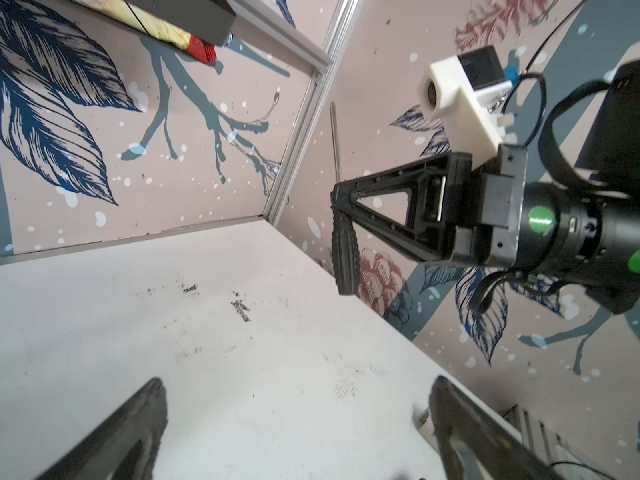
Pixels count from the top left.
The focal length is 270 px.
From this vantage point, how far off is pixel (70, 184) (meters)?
Around 0.384 meters.
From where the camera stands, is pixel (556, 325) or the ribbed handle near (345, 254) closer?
the ribbed handle near (345, 254)
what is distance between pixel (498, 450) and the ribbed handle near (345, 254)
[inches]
Looks like 5.3 inches.
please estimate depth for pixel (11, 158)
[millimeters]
That's 316 millimeters.
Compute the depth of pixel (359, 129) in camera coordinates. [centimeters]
That's 66.4 centimeters.
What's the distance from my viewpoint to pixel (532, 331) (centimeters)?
I'd estimate 57.4 centimeters.
